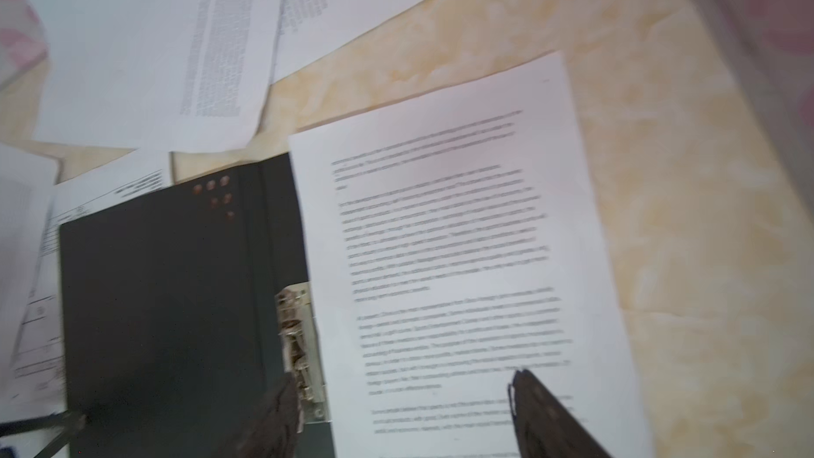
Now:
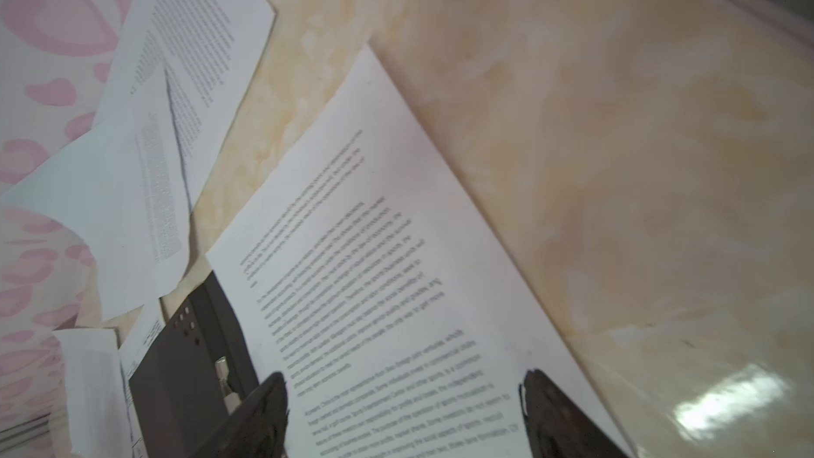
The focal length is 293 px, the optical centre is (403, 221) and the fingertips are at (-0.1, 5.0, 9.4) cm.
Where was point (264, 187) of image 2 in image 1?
[394, 108]
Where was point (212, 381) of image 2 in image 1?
[236, 263]
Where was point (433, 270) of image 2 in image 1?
[545, 239]
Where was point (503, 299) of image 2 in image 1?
[592, 275]
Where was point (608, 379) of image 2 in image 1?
[643, 343]
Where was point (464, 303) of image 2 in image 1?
[562, 270]
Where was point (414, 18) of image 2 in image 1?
[600, 53]
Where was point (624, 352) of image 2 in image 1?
[658, 327]
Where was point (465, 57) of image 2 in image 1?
[627, 103]
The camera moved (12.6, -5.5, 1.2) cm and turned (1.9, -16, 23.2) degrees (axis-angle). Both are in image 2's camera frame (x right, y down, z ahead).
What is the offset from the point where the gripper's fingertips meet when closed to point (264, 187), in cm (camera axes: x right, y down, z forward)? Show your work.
Match in image 1: (394, 108)
Lens distortion: small
With the camera's turn undone = (394, 108) rotated by (-1.9, 16, -23.2) degrees = (432, 114)
Shift in x = 432 - 264 = 168 px
Pixels from centre = 432 - 403 = 29 px
Depth = (focal length * move right - pixels from centre * move ahead) / shift = (293 * 12.6 - 29 * 1.2) / 168 = (3691.8 - 34.8) / 168 = 3657 / 168 = 21.8 cm
Right of the camera = (x - centre x) * depth / focal length = (264 - 403) * 21.8 / 293 = -10.3 cm
Down from the camera = (y - centre y) * depth / focal length = (187 - 221) * 21.8 / 293 = -2.5 cm
From the fingertips = (right, down, depth) - fingertips = (-10.3, -2.5, 21.8) - (-0.1, 5.0, 9.4) = (-10.2, -7.5, 12.4) cm
Between the fingers? no
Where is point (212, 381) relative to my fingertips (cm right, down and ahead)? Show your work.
Match in image 1: (236, 263)
Lens distortion: small
With the camera's turn undone = (236, 263) rotated by (-1.9, 16, -23.2) degrees = (357, 310)
Shift in x = 357 - 212 = 145 px
Pixels from centre = 357 - 403 = -46 px
Depth = (focal length * move right - pixels from centre * move ahead) / shift = (293 * 12.6 - (-46) * 1.2) / 145 = (3691.8 - (-55.2)) / 145 = 3747 / 145 = 25.8 cm
Right of the camera: about -16.9 cm
Down from the camera: about 13.2 cm
From the fingertips = (right, down, depth) - fingertips = (-16.9, 13.2, 25.8) - (-0.1, 5.0, 9.4) = (-16.8, 8.2, 16.4) cm
Between the fingers? no
